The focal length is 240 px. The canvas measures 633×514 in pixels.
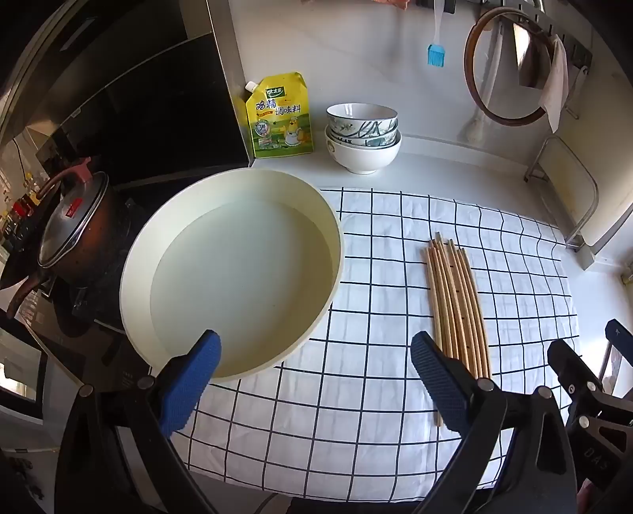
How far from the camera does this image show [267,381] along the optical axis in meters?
0.25

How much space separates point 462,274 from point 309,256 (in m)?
0.22

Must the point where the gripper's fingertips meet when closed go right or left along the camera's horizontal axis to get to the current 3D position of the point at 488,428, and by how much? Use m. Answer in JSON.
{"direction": "right", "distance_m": 0.050}

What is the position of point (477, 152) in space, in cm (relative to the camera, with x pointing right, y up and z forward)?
(36.1, 25.3, 41.2)

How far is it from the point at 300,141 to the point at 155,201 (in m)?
0.35

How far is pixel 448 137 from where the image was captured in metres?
0.41

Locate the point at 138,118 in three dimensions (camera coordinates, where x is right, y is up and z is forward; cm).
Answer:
(-37.9, 31.4, 33.7)

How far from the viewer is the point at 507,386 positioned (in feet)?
0.70

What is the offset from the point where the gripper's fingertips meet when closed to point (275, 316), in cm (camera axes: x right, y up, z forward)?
(-4.6, -2.3, 13.5)

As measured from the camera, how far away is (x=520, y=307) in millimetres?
265

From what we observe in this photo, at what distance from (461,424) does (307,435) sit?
212mm

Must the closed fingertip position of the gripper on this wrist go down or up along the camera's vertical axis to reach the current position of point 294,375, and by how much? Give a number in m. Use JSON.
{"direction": "down", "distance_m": 0.089}

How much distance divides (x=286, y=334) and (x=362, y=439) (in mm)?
146

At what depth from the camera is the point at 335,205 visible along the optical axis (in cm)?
37.0

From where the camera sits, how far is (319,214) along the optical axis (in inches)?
12.16

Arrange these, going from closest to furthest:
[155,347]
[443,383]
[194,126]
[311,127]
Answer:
[443,383] → [155,347] → [194,126] → [311,127]

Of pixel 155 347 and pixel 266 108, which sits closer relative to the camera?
pixel 155 347

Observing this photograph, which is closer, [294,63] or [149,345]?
[149,345]

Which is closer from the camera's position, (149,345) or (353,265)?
(149,345)

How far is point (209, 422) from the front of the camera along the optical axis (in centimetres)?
22.0

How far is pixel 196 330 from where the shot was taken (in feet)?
0.85

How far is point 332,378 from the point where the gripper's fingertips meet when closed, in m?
0.15

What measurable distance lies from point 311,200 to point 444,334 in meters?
0.24

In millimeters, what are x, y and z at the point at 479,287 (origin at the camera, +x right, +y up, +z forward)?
(235, -31, 290)

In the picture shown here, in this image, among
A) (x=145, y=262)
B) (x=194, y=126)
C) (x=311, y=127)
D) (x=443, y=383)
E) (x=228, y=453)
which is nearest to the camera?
(x=443, y=383)

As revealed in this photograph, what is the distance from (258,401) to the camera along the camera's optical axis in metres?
0.24

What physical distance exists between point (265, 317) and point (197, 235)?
17.7 centimetres
